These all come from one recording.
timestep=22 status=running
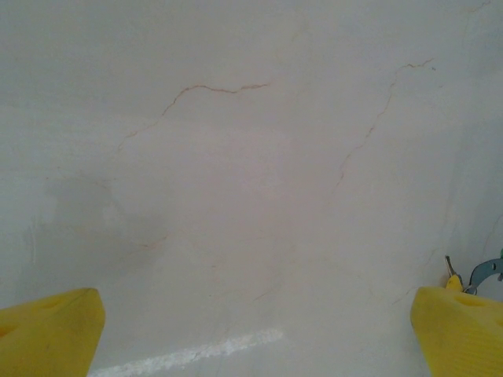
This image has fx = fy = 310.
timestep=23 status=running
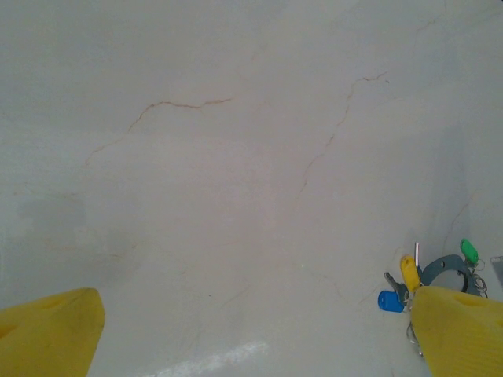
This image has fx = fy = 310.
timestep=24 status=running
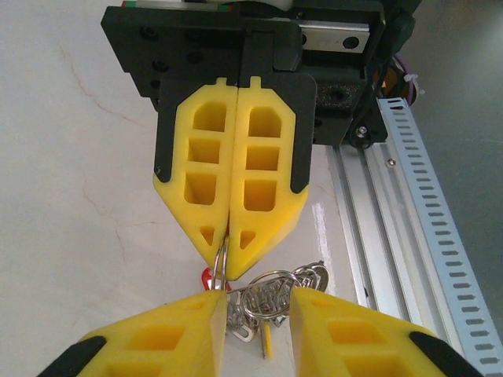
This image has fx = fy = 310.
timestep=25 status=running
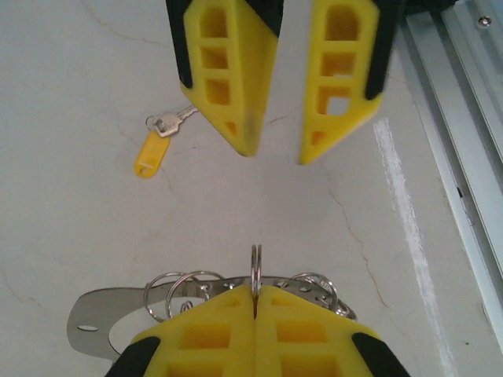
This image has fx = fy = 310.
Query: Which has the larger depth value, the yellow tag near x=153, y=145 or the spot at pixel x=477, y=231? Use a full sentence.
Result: Of the pair the yellow tag near x=153, y=145 and the spot at pixel x=477, y=231, the one farther out is the yellow tag near x=153, y=145.
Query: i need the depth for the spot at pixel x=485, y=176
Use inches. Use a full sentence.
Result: Relative to the camera, the spot at pixel x=485, y=176 sits at a depth of 9 inches.
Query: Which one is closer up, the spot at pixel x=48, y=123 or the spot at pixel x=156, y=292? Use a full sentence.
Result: Of the spot at pixel x=48, y=123 and the spot at pixel x=156, y=292, the camera is closer to the spot at pixel x=156, y=292.
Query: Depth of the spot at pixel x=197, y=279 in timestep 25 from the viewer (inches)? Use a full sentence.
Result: The camera sees the spot at pixel x=197, y=279 in timestep 25 at a depth of 10 inches.
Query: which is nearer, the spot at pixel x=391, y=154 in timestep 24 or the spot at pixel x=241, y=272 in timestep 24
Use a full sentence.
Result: Comparing the spot at pixel x=391, y=154 in timestep 24 with the spot at pixel x=241, y=272 in timestep 24, the nearer to the camera is the spot at pixel x=241, y=272 in timestep 24.
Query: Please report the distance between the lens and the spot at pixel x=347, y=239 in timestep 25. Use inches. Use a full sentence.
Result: In camera coordinates, the spot at pixel x=347, y=239 in timestep 25 has a depth of 9 inches.
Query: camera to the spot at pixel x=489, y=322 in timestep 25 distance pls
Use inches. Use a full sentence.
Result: Measured from the camera, the spot at pixel x=489, y=322 in timestep 25 is 8 inches away.
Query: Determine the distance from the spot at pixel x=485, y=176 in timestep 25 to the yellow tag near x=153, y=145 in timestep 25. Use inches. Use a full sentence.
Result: In the real scene, the spot at pixel x=485, y=176 in timestep 25 and the yellow tag near x=153, y=145 in timestep 25 are separated by 11 inches, point to point.
